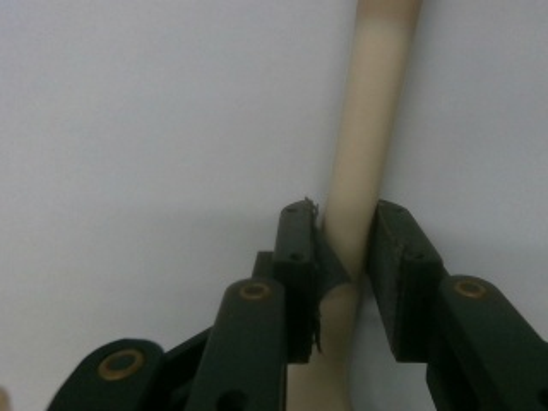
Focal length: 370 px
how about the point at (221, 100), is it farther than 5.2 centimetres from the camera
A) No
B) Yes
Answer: B
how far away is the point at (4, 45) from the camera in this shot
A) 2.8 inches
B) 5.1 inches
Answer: B
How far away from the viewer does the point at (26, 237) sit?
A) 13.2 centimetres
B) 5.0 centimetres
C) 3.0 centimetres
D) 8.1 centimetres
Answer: A
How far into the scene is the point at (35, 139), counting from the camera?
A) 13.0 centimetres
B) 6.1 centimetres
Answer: A
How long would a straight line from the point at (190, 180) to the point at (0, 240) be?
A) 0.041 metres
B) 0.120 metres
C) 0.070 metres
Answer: C
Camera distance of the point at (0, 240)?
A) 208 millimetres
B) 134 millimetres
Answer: B
